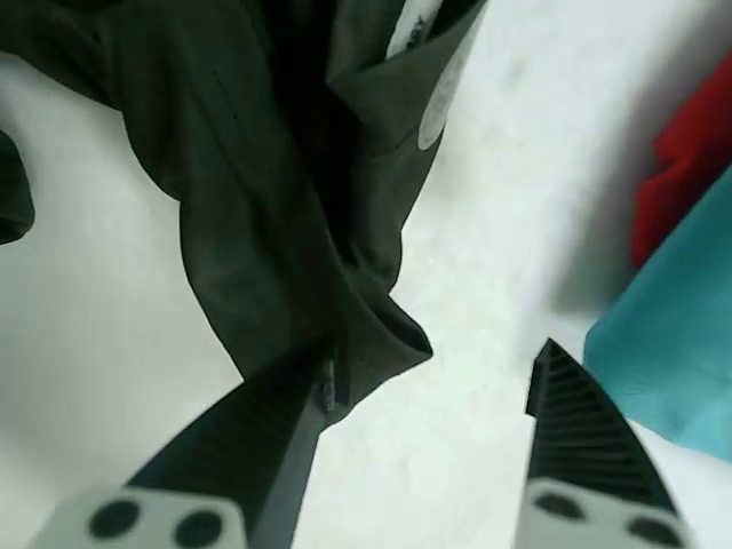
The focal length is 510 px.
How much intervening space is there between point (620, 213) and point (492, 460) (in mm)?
100

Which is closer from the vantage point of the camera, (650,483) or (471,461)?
(650,483)

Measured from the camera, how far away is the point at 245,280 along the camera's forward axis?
0.148 m

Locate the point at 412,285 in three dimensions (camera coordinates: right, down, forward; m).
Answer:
(0.011, 0.003, 0.165)

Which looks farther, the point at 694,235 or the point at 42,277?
the point at 42,277

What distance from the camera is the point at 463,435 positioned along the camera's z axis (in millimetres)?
188

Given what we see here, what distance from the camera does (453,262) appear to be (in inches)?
6.37

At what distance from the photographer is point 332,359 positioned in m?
0.126

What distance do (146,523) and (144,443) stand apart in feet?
0.455

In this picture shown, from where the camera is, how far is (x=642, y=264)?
14.9cm

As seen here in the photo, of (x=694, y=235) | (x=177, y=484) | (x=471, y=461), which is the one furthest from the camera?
(x=471, y=461)

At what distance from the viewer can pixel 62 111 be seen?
147 millimetres

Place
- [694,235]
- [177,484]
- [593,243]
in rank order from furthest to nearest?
1. [593,243]
2. [694,235]
3. [177,484]

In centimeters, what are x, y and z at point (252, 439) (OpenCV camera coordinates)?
(-2.2, 3.0, 9.3)

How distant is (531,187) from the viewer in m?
0.152

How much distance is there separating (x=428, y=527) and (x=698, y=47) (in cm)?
18.7

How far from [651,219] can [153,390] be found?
0.169 meters

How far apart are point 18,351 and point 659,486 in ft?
0.636

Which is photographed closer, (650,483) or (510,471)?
(650,483)

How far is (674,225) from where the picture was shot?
13.7 centimetres

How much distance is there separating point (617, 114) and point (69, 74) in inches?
5.80

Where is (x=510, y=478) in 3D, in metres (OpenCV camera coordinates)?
(0.050, 0.077, 0.195)

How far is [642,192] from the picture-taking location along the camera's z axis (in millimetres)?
141
